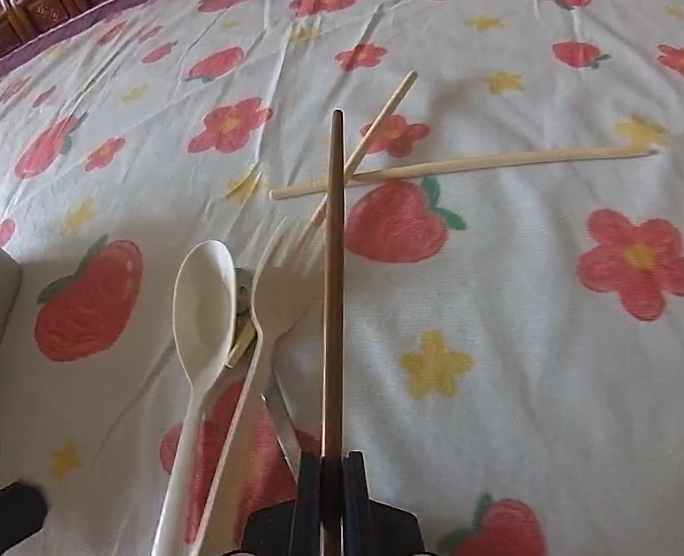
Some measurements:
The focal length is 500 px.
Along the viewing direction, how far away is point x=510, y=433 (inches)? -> 6 inches
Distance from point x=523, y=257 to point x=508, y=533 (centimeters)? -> 11 centimeters
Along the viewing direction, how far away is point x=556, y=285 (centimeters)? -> 18 centimeters
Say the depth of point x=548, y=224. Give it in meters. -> 0.20 meters
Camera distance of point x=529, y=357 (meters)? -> 0.17 meters
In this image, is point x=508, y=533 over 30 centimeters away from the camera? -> no
